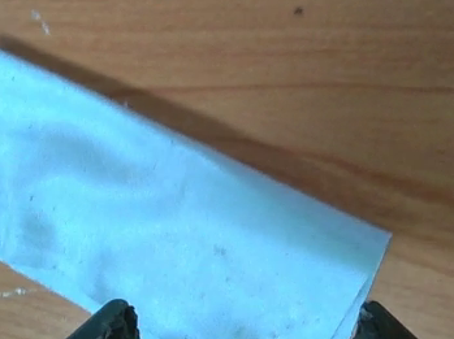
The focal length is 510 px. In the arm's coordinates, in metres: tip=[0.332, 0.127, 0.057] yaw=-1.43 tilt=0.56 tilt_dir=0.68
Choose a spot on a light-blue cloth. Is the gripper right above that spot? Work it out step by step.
Light-blue cloth: at (243, 276)
Spot straight below the gripper: (296, 263)
Error right in the picture ≈ -0.015 m
Error up in the picture ≈ -0.004 m
Picture right, in the arm's axes = (cos(yaw), sin(yaw)) = (cos(-1.43), sin(-1.43)) = (0.140, -0.990)
Picture up, in the arm's axes = (-sin(yaw), cos(yaw)) = (0.990, 0.140)
Move = error right × picture right + error up × picture up = -0.015 × (0.140, -0.990) + (-0.004) × (0.990, 0.140) = (-0.006, 0.014) m
Goal = tip + move = (0.332, 0.127) + (-0.006, 0.014) = (0.326, 0.141) m
Length of the move = √((-0.006)² + 0.014²) = 0.015 m
Lined up (within 0.02 m)? 0.015 < 0.02, so yes
